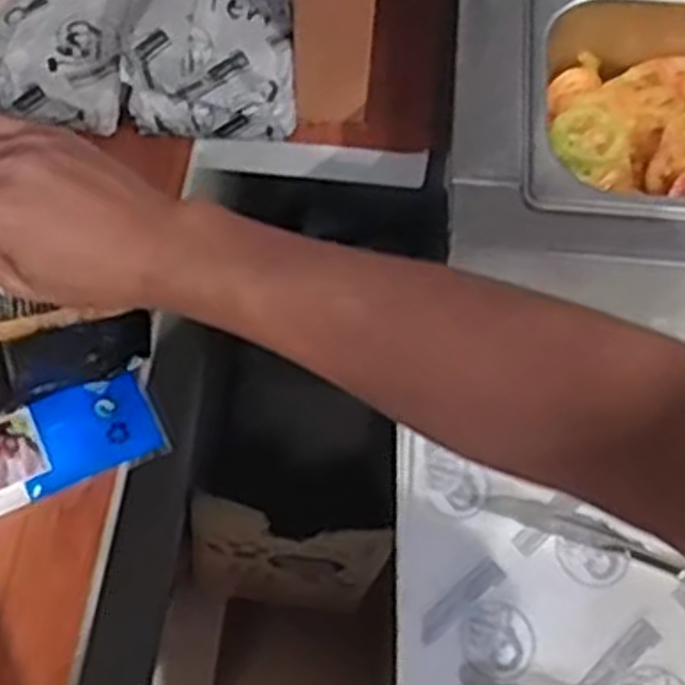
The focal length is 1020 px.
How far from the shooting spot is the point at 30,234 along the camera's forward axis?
433 mm

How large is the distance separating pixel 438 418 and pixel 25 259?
0.193 metres

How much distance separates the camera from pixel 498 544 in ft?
2.035

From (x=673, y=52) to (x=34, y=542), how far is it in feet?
1.619

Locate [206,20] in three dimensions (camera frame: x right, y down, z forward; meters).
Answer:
(-0.086, -0.204, 0.625)

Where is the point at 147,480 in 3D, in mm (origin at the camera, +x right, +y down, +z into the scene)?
(-182, 127, 958)

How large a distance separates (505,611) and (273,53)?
364 millimetres

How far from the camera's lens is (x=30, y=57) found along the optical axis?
0.656 meters

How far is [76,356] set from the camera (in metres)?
0.562

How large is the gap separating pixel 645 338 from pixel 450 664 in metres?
0.263

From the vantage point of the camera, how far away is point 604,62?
0.677 meters

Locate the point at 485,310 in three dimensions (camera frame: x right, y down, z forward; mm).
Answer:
(56, -13, 401)

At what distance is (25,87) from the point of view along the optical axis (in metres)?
0.653

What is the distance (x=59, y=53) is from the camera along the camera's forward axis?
0.664 m

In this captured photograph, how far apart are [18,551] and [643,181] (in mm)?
432

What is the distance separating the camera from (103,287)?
0.450 meters

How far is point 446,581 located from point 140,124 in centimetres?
34.9

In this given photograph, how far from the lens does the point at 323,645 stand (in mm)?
1308
